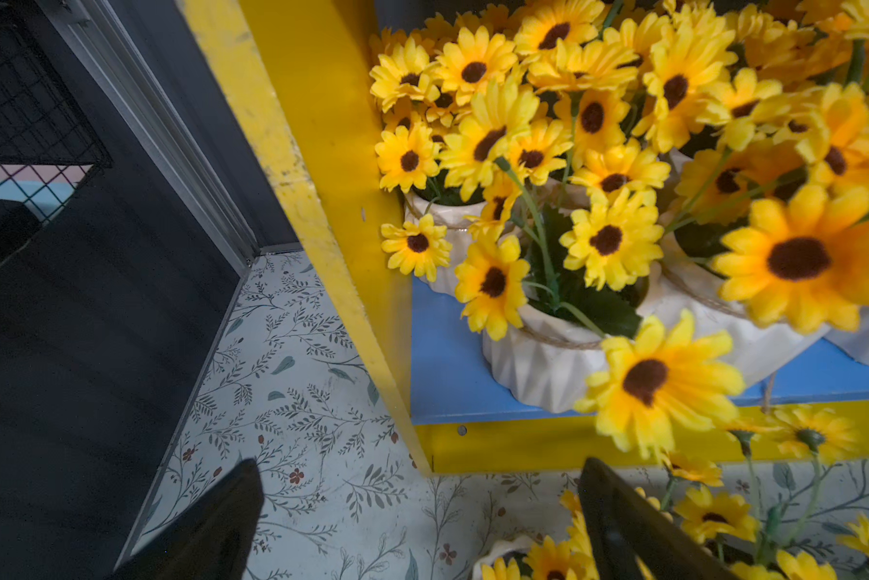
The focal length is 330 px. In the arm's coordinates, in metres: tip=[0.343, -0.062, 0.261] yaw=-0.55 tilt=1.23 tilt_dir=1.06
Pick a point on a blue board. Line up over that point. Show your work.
Blue board: pixel (458, 393)
Where the gripper would land: (456, 566)
Gap right in the picture ≈ 0.014 m
Gap up in the picture ≈ 0.074 m
Picture right, in the arm's axes = (cos(yaw), sin(yaw)) = (cos(-0.55), sin(-0.55)) = (0.853, -0.523)
Picture up, in the arm's axes = (-sin(yaw), cos(yaw)) = (0.523, 0.853)
Move = gap right × picture right + gap up × picture up = 0.014 × (0.853, -0.523) + 0.074 × (0.523, 0.853) = (0.051, 0.056) m
Goal = tip + move = (0.343, -0.062) + (0.051, 0.056) = (0.394, -0.006) m
Length of the move = √(0.051² + 0.056²) = 0.076 m
Lined up before the move (within 0.02 m)? 0.076 ≥ 0.02, so no
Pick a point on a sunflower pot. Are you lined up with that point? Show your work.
Sunflower pot: pixel (449, 214)
Where the gripper would land: (456, 566)
Gap right in the picture ≈ 0.018 m (measured in the arm's xy plane; from this camera angle, the point appears left of the landing spot)
Gap up in the picture ≈ 0.154 m
Picture right, in the arm's axes = (cos(yaw), sin(yaw)) = (cos(-0.55), sin(-0.55)) = (0.853, -0.523)
Picture up, in the arm's axes = (-sin(yaw), cos(yaw)) = (0.523, 0.853)
Move = gap right × picture right + gap up × picture up = 0.018 × (0.853, -0.523) + 0.154 × (0.523, 0.853) = (0.096, 0.122) m
Goal = tip + move = (0.343, -0.062) + (0.096, 0.122) = (0.439, 0.060) m
Length of the move = √(0.096² + 0.122²) = 0.155 m
Lined up (within 0.02 m)? 0.155 ≥ 0.02, so no
